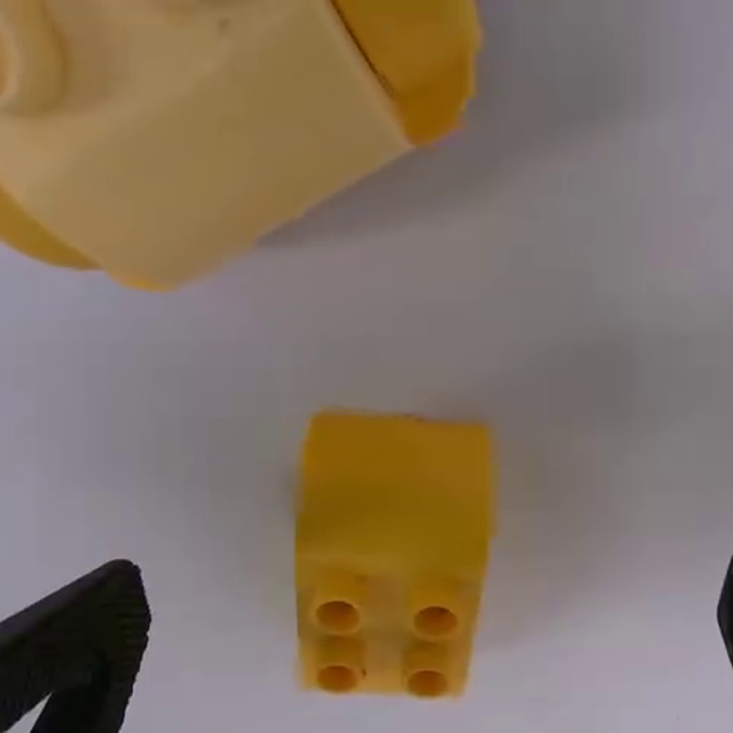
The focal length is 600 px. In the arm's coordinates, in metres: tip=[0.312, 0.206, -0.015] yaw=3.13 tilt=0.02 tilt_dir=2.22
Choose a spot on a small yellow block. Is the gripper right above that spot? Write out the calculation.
Small yellow block: pixel (393, 535)
Spot straight below the gripper: (432, 593)
Gap right in the picture ≈ -0.006 m
Gap up in the picture ≈ 0.011 m
Picture right, in the arm's axes = (cos(yaw), sin(yaw)) = (cos(3.13), sin(3.13)) = (-1.000, 0.012)
Picture up, in the arm's axes = (-sin(yaw), cos(yaw)) = (-0.012, -1.000)
Move = gap right × picture right + gap up × picture up = -0.006 × (-1.000, 0.012) + 0.011 × (-0.012, -1.000) = (0.006, -0.011) m
Target = tip + move = (0.312, 0.206) + (0.006, -0.011) = (0.318, 0.195) m
Length of the move = √(0.006² + (-0.011)²) = 0.013 m
Lined up (within 0.02 m)? 0.013 < 0.02, so yes
